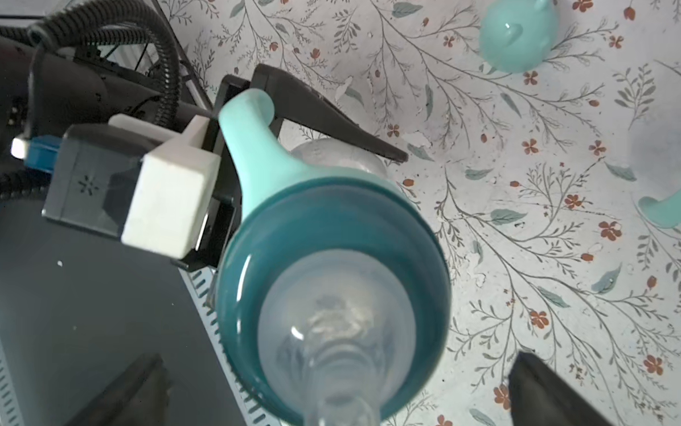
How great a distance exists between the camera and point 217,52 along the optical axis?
0.473 meters

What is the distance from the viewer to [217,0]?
1.550 feet

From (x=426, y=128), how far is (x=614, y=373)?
258 mm

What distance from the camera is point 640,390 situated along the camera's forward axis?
1.119ft

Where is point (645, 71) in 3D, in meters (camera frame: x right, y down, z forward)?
(0.273, -0.118, 0.328)

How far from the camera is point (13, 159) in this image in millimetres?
165

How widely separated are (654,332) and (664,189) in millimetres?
112

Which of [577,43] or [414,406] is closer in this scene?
[577,43]

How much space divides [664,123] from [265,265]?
0.388 metres

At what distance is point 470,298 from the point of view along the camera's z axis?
382 millimetres

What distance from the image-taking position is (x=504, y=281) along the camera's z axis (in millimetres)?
372

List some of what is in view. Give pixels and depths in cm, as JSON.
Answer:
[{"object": "loose mint cap", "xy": [519, 28], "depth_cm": 31.6}]

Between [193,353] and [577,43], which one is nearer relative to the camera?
[577,43]

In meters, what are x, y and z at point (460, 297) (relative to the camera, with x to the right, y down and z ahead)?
(0.117, 0.074, 0.385)

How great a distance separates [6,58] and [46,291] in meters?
0.518

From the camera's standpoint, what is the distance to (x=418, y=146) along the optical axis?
39.4 cm

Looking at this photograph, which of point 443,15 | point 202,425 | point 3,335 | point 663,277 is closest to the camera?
point 663,277

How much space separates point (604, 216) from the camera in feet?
1.127
